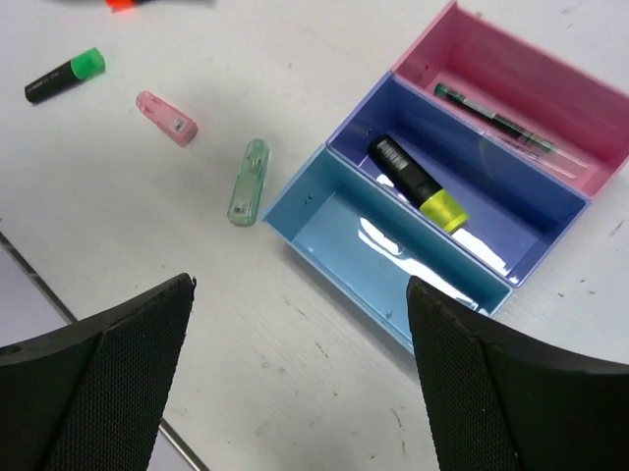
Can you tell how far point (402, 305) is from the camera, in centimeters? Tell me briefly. The range from the camera to point (402, 305) is 32 centimeters.
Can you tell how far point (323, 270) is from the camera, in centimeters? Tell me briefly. The range from the camera to point (323, 270) is 32 centimeters.
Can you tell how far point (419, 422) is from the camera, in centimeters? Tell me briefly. The range from the camera to point (419, 422) is 30 centimeters.
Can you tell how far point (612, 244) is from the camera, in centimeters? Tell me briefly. The range from the camera to point (612, 244) is 30 centimeters.
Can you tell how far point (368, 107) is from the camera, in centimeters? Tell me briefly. The range from the camera to point (368, 107) is 29 centimeters.
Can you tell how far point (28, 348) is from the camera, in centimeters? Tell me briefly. The range from the camera to point (28, 348) is 8 centimeters.
